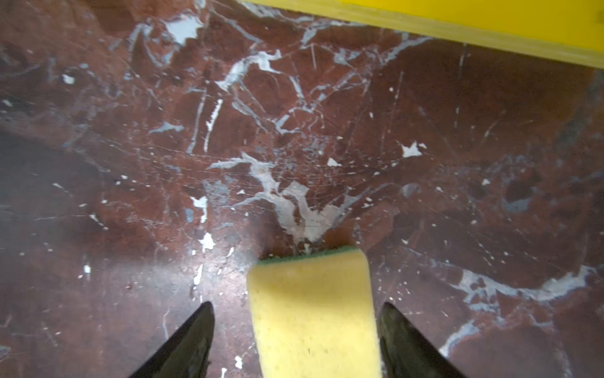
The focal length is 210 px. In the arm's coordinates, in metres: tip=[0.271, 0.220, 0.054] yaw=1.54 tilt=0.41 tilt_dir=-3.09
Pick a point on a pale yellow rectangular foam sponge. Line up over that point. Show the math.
Pale yellow rectangular foam sponge: at (311, 302)
Where the gripper would land: (293, 284)
Gap right in the picture ≈ 0.010 m
Gap up in the picture ≈ -0.009 m
Picture right, in the arm's axes = (cos(yaw), sin(yaw)) = (cos(1.54), sin(1.54)) = (0.031, 1.000)
Picture up, in the arm's axes = (-sin(yaw), cos(yaw)) = (-1.000, 0.031)
Move = gap right × picture right + gap up × picture up = 0.010 × (0.031, 1.000) + (-0.009) × (-1.000, 0.031) = (0.009, 0.010) m
Goal = tip + move = (0.271, 0.220) + (0.009, 0.010) = (0.280, 0.230) m
Length of the move = √(0.009² + 0.010²) = 0.013 m
Lined up before the move (within 0.02 m)? 0.013 < 0.02, so yes
